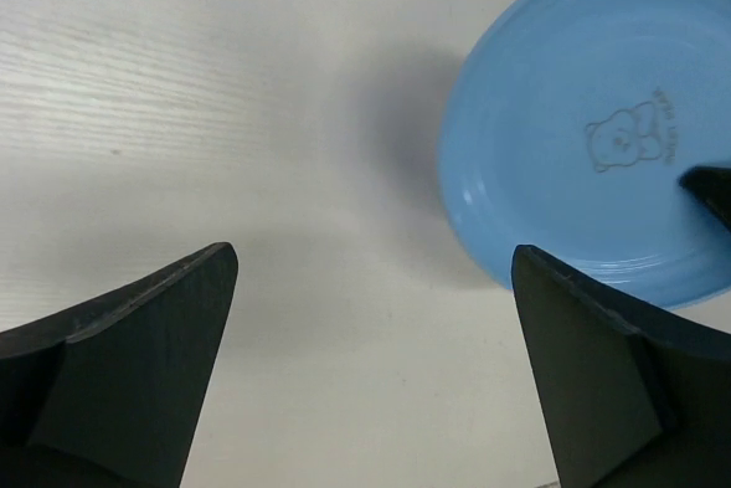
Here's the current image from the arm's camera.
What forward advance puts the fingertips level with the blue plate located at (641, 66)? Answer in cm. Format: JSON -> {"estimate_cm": 11.5}
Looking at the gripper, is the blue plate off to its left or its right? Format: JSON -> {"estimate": "right"}
